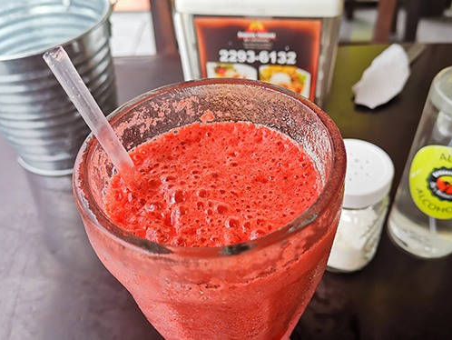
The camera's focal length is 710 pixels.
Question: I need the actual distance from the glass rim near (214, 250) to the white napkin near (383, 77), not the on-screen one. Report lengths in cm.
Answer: 30

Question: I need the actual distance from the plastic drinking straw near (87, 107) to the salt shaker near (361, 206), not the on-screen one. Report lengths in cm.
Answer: 16

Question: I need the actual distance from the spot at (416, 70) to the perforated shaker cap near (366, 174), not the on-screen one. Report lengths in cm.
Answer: 19

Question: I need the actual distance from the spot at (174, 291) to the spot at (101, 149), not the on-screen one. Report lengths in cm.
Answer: 8

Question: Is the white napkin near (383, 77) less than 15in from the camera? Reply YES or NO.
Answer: NO

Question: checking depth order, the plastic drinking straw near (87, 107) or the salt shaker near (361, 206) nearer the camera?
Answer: plastic drinking straw

